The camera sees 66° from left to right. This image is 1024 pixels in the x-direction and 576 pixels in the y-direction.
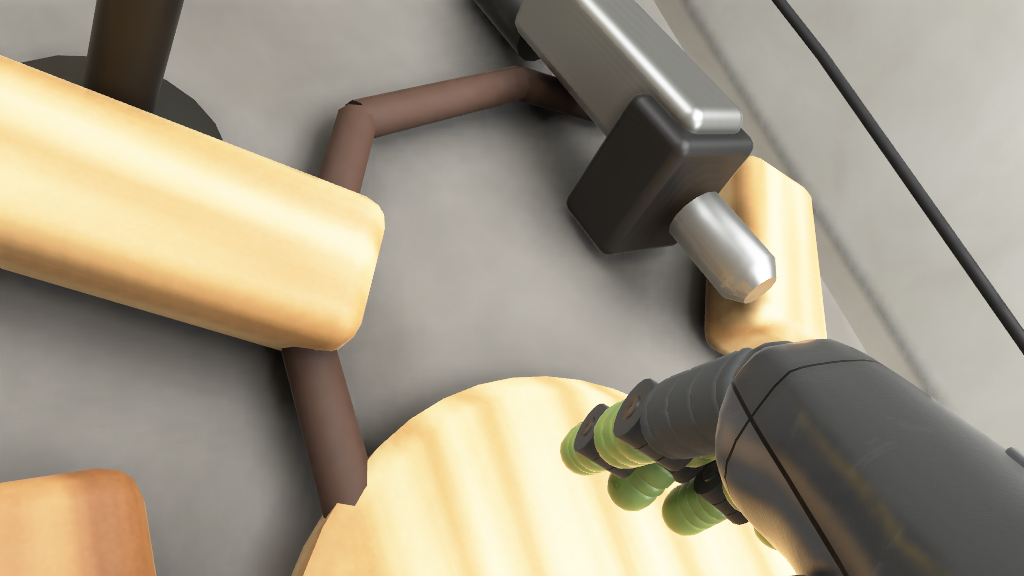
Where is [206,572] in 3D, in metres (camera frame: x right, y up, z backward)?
(-0.106, -0.099, -0.274)

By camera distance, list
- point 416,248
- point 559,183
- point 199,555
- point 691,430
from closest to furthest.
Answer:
point 691,430 → point 199,555 → point 416,248 → point 559,183

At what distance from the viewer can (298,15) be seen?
1.523 ft

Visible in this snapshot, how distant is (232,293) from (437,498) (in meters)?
0.109

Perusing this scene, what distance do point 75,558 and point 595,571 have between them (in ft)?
0.630

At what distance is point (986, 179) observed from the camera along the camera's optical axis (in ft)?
6.719

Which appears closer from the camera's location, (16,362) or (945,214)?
(16,362)

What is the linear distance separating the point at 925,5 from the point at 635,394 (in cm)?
240.1

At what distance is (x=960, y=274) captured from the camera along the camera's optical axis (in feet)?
6.910

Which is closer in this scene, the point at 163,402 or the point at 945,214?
the point at 163,402

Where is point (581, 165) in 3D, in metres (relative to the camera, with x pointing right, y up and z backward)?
(0.047, 0.082, -0.528)

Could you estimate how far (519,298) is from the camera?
0.428 meters

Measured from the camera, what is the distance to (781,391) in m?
0.120

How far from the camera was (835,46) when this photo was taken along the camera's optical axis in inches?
93.32

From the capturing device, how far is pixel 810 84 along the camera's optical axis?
2440 millimetres

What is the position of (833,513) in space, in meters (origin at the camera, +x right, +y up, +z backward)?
(0.039, -0.027, -0.095)

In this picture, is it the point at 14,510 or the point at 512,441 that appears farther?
the point at 512,441

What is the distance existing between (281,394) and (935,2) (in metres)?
2.346

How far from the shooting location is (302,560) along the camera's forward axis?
0.283 m

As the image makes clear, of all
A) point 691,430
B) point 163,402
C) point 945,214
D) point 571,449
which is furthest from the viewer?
point 945,214

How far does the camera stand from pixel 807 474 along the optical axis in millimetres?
104

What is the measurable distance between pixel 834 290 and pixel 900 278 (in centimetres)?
19.6

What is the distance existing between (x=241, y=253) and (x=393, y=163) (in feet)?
0.529
